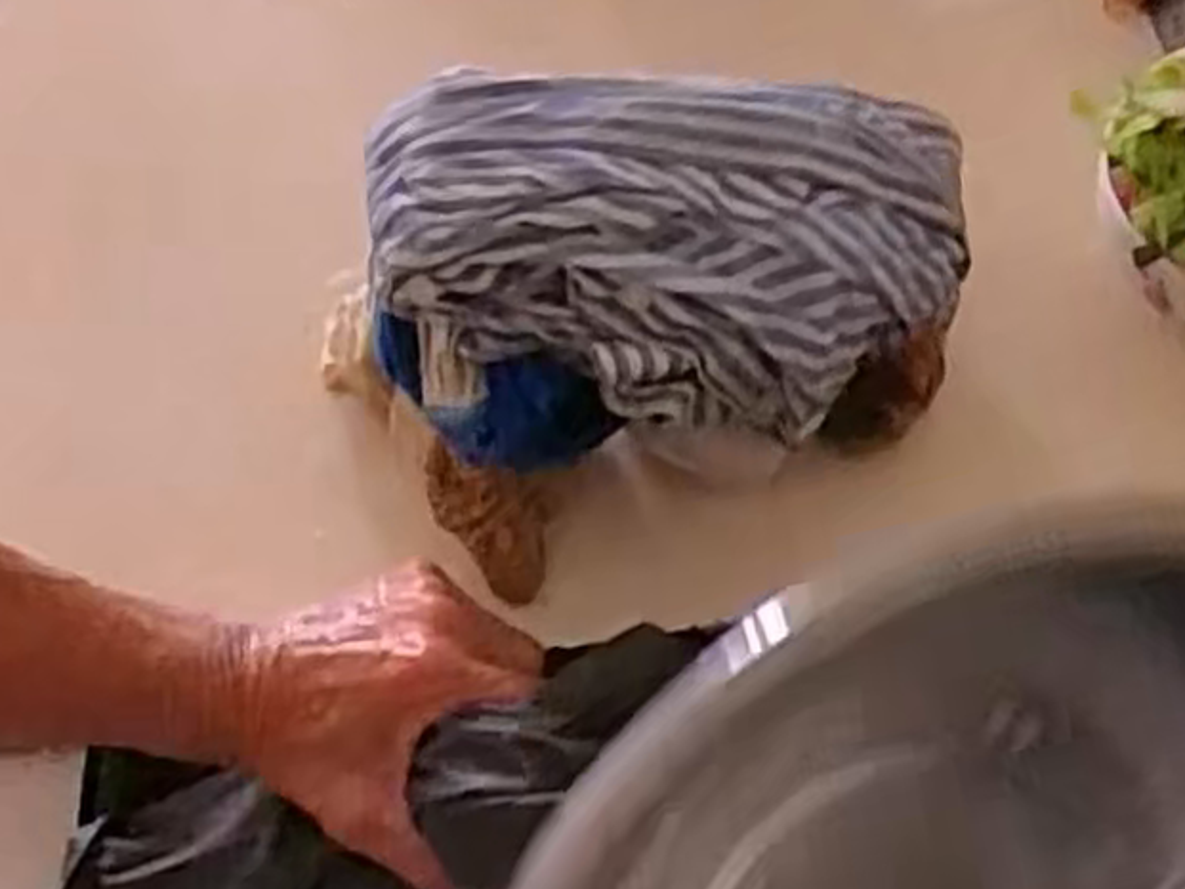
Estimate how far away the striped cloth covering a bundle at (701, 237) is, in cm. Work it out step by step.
Endpoints: (367, 248), (969, 274)
Real size ≈ 20.8 cm
Size in pixels = √((969 − 367)² + (274 − 248)²) = 603 px
Focal length ≈ 1420 px
Depth = focal length × real size / size in pixels = 1420 × 20.8 / 603 = 49.0 cm
